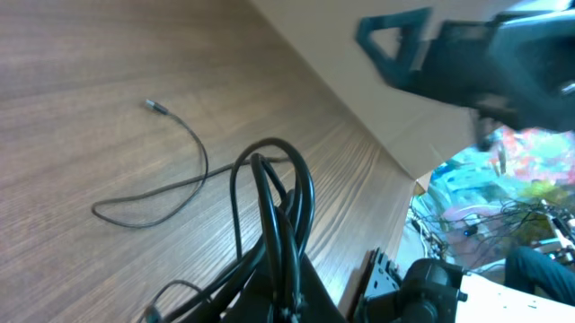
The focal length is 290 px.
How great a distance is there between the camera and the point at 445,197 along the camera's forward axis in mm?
2275

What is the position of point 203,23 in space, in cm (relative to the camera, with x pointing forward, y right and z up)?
(67.1, -19.6, 32.1)

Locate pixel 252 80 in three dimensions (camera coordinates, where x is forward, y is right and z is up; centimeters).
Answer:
(66.1, -8.0, 18.6)

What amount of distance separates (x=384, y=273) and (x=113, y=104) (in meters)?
0.513

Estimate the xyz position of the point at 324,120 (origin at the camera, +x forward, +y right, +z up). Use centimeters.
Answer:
(75.6, 9.5, 10.8)

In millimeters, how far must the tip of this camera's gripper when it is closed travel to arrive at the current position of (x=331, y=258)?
430

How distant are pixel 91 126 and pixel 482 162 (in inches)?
93.79

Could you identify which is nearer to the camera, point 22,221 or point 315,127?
point 22,221

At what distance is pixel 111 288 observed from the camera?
0.293 m

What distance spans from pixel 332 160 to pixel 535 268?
125.4 cm

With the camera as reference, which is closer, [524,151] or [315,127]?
[315,127]

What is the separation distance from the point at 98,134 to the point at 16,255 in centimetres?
16.4

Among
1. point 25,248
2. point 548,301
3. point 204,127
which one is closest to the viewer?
point 25,248

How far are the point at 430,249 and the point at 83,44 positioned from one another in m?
2.409

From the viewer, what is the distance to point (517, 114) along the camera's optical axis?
170mm

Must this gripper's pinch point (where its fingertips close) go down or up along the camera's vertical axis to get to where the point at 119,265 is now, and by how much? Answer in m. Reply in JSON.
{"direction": "down", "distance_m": 0.076}

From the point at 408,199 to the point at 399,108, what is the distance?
0.257 metres

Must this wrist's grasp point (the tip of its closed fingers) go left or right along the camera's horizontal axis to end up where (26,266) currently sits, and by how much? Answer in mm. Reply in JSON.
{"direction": "left", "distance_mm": 239}

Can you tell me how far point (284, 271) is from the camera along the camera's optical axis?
0.246 ft

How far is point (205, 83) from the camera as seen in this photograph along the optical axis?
1.825ft

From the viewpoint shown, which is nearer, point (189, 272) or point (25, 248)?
point (25, 248)

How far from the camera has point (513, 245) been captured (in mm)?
2044

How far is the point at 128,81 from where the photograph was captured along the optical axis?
0.449 metres

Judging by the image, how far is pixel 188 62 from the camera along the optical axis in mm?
561

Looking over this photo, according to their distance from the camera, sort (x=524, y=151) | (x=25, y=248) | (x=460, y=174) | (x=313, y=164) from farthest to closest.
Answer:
(x=460, y=174) > (x=524, y=151) > (x=313, y=164) > (x=25, y=248)

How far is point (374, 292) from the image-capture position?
0.472m

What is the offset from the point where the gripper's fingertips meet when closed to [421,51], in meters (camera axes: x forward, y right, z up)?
(0.153, 0.116, 0.129)
